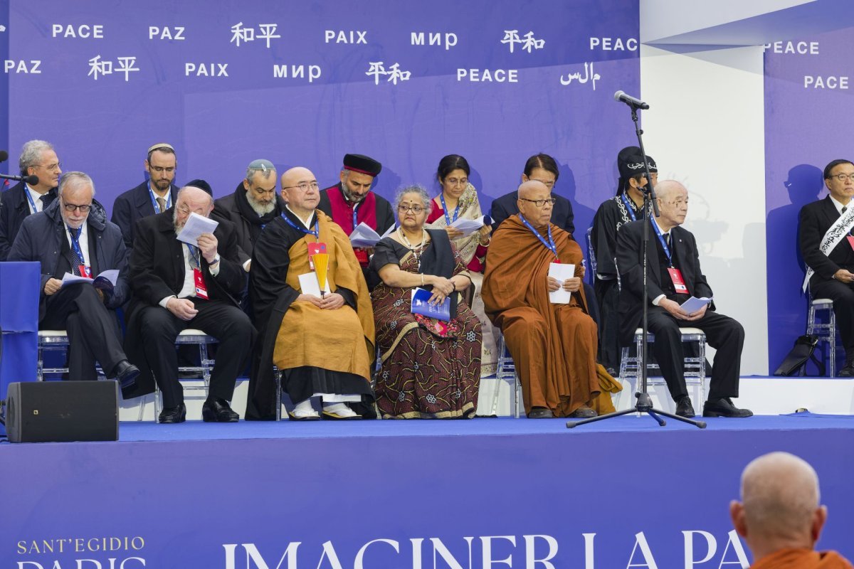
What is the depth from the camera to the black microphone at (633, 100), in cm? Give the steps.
Edges: (614, 93), (648, 109)
Actual size parallel to the image plane ≈ 15.7 cm
Apparent size = sqrt((648 - 614)^2 + (109 - 93)^2) = 38 px
Focal length ≈ 2280 px
Distance = focal length * actual size / apparent size = 2280 * 15.7 / 38 = 942.0 cm
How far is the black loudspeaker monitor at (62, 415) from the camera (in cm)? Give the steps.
Edges: (5, 413), (118, 411)
Actual size parallel to the image plane ≈ 38.9 cm
Apparent size = sqrt((118 - 5)^2 + (413 - 411)^2) = 113 px
Distance = focal length * actual size / apparent size = 2280 * 38.9 / 113 = 784.9 cm
